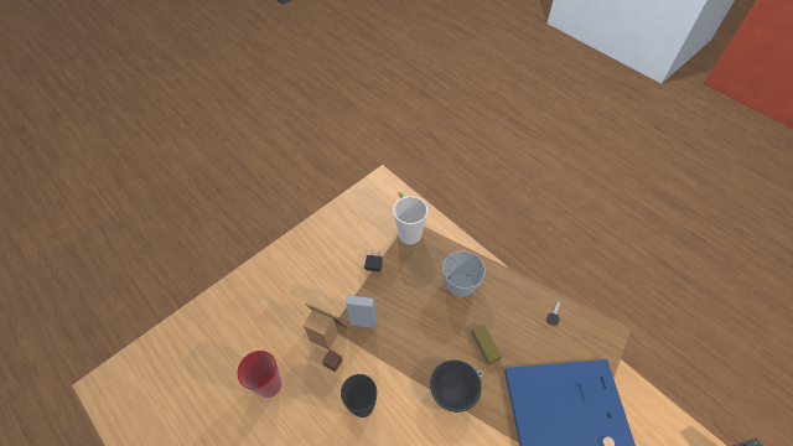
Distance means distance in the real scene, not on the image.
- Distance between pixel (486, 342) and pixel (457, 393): 0.120 m
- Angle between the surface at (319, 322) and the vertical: 90 deg
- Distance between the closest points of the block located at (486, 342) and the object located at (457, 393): 0.043 m
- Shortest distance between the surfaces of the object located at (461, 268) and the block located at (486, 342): 0.071 m
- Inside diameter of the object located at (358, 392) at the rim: 0.064 m
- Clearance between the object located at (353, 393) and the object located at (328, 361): 0.064 m
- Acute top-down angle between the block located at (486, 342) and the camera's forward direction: 21 deg
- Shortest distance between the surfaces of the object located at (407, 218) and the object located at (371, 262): 0.059 m
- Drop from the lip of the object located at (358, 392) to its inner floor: 0.099 m
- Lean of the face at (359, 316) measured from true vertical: 0 deg
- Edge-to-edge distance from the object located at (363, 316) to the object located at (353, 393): 0.131 m
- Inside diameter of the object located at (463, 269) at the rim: 0.089 m
